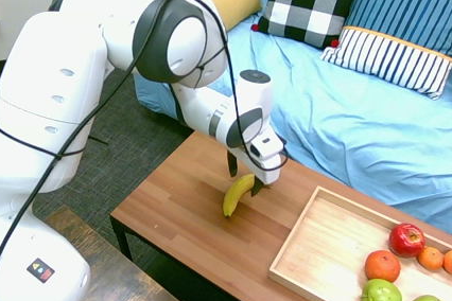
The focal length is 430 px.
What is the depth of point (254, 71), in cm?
92.4
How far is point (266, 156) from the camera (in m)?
0.966
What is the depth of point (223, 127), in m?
0.872
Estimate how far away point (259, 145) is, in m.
0.970
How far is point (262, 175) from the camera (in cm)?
102.2
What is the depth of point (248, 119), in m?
0.869
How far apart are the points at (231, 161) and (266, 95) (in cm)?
28.2
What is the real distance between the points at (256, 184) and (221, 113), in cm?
28.0
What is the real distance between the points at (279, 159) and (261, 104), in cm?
15.6
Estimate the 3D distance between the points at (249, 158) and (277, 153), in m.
0.076
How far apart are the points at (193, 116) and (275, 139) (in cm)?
20.9
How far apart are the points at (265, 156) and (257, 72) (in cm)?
18.8
